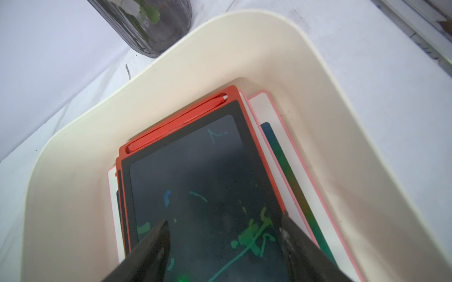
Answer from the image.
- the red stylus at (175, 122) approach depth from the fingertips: 9 cm
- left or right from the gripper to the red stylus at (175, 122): left
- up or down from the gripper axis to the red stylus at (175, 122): up
